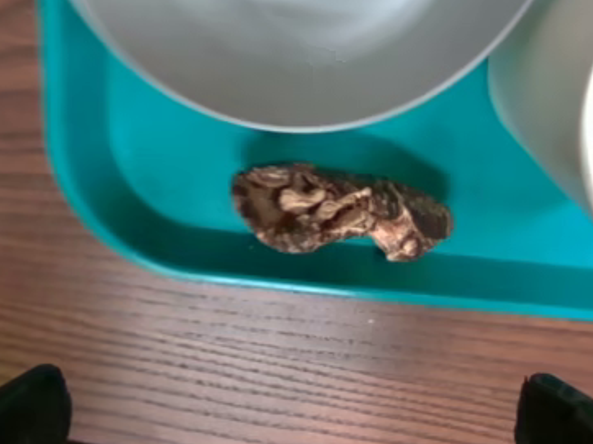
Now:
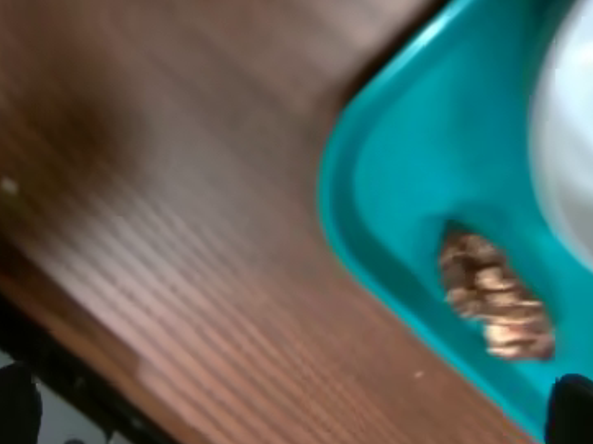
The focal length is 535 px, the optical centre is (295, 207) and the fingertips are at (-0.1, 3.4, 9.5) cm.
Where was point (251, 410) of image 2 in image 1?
[255, 443]
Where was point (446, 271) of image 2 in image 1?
[247, 221]
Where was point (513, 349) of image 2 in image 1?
[409, 245]
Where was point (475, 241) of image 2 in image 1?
[256, 174]
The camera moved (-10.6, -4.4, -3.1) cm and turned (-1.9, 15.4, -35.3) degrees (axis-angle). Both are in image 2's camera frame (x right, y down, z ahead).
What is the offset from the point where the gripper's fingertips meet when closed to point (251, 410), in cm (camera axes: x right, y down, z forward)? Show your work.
Same point in image 1: (255, 443)
Lens distortion: small
With the camera's turn undone = (255, 443) rotated by (1.9, -15.4, 35.3) degrees = (-24, 327)
Disparity in x = -24 - 251 = -275 px
Pixels from centre = -24 - 295 = -319 px
Depth = (focal length * move right - pixels from centre * move ahead) / disparity = (535 * (-10.6) - (-319) * (-3.1)) / (-275) = (-5671 - 988.9) / (-275) = -6659.9 / (-275) = 24.2 cm
Right of the camera = (x - centre x) * depth / focal length = (251 - 295) * 24.2 / 535 = -2.0 cm
Down from the camera = (y - centre y) * depth / focal length = (410 - 207) * 24.2 / 535 = 9.2 cm
From the fingertips = (right, down, depth) - fingertips = (-2.0, 9.2, 24.2) - (-0.1, 3.4, 9.5) = (-1.9, 5.8, 14.7) cm
Is that point where the fingertips would close? no
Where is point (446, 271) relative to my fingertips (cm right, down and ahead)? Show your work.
Same point in image 1: (247, 221)
Lens distortion: small
With the camera's turn undone = (247, 221) rotated by (1.9, -15.4, 35.3) degrees = (110, 127)
Disparity in x = 110 - 446 = -336 px
Pixels from centre = 110 - 295 = -185 px
Depth = (focal length * move right - pixels from centre * move ahead) / disparity = (535 * (-10.6) - (-185) * (-3.1)) / (-336) = (-5671 - 573.5) / (-336) = -6244.5 / (-336) = 18.6 cm
Right of the camera = (x - centre x) * depth / focal length = (446 - 295) * 18.6 / 535 = 5.2 cm
Down from the camera = (y - centre y) * depth / focal length = (271 - 207) * 18.6 / 535 = 2.2 cm
From the fingertips = (right, down, depth) - fingertips = (5.2, 2.2, 18.6) - (-0.1, 3.4, 9.5) = (5.3, -1.2, 9.1) cm
Is that point where the fingertips would close? no
